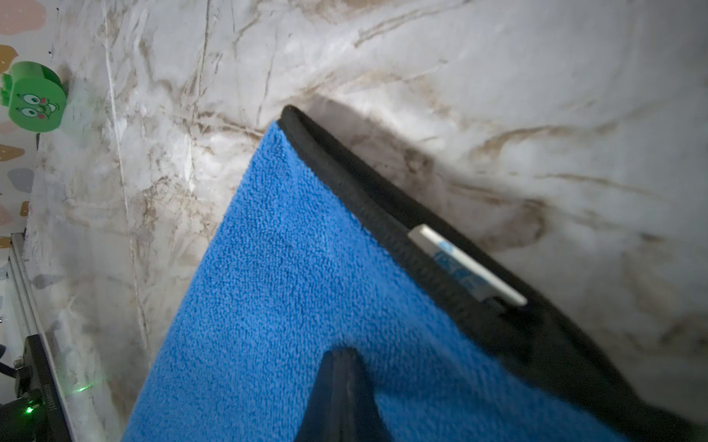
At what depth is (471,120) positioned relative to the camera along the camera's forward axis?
8.1 cm

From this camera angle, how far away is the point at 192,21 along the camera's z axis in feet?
0.509

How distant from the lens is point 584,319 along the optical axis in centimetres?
6.9

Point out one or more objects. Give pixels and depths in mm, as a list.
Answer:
- black metal plate [45, 380]: 275 mm
- black-edged blue terry dishcloth [298, 307]: 104 mm

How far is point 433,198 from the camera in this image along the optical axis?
0.282 ft

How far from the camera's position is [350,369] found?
83 millimetres

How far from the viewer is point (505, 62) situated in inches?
3.02

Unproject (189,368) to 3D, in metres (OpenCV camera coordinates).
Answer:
(-0.090, 0.075, 0.139)

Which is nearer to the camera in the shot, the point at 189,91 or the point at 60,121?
the point at 189,91

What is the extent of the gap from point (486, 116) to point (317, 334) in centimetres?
9.0

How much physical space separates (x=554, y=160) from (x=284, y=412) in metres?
0.127

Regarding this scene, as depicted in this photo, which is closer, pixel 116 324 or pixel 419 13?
pixel 419 13

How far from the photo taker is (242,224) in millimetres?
120

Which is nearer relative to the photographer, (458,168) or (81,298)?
(458,168)

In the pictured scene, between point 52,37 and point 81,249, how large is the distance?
1.091ft

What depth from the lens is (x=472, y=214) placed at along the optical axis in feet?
0.264

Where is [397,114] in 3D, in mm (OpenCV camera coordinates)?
(15, -35, 92)

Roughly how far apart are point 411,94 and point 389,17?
0.029 meters
